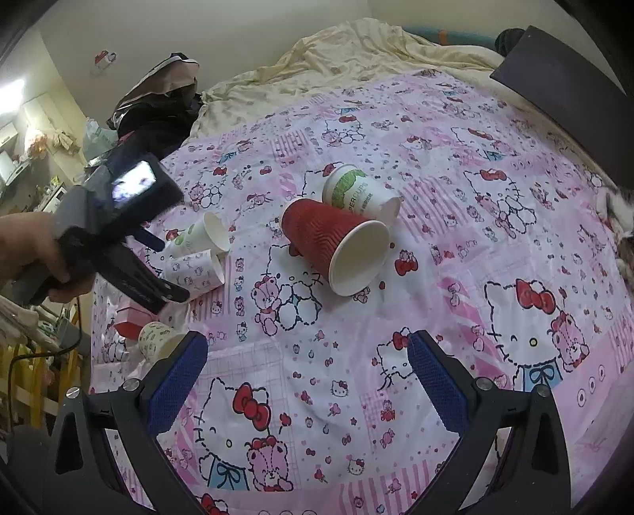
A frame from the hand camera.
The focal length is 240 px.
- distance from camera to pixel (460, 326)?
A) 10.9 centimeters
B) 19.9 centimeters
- B
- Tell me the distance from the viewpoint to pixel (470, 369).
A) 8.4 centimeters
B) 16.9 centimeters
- B
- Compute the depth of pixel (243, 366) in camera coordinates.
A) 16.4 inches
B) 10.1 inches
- B
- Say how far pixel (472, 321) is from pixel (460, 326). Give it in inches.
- 0.5 inches
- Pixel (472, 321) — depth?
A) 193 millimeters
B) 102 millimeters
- A
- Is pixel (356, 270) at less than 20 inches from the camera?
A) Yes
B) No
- A
